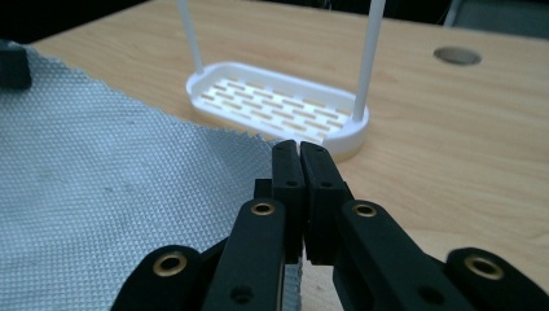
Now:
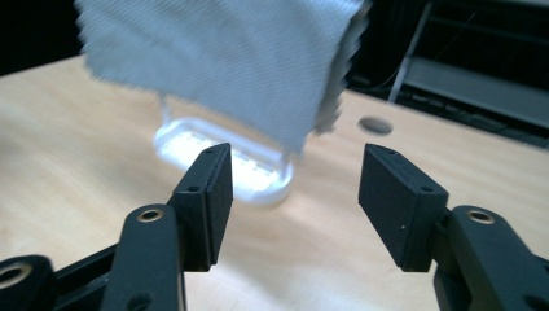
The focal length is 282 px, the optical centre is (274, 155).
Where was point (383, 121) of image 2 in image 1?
[466, 50]
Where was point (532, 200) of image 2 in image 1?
out of view
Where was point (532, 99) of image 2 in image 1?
out of view
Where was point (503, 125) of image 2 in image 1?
out of view
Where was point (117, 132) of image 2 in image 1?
[145, 88]
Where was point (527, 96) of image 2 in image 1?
out of view
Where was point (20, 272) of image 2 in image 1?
on the gripper
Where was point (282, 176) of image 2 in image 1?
[361, 113]
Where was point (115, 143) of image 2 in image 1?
[144, 99]
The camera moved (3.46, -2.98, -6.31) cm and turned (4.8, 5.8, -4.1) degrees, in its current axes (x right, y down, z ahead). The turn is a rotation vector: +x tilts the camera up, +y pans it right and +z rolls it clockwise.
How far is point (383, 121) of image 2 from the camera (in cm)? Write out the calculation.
Same point in image 1: (466, 50)
Lens distortion: small
Without the rotation = (466, 50) rotated by (-4.8, -5.8, 4.1) degrees = (428, 93)
Shift in x = 428 - 383 = 45 px
Pixels from centre = 428 - 274 = 154 px
Depth = (focal length · move right - pixels from centre · move ahead) / shift = (282 · 3.46 - 154 · (-6.31)) / 45 = (975.72 - (-971.74)) / 45 = 1947.46 / 45 = 43.3 cm
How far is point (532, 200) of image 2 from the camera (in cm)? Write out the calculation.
Same point in image 1: out of view, so can't triangulate
Depth ≈ 31.7 cm
